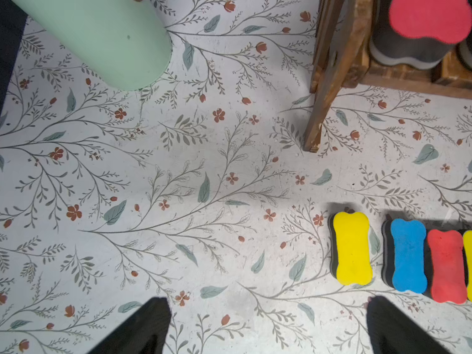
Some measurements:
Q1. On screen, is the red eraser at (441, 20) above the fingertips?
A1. yes

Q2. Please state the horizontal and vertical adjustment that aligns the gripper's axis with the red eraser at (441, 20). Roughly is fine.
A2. right 8 cm, up 11 cm

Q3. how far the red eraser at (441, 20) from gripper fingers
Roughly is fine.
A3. 15 cm

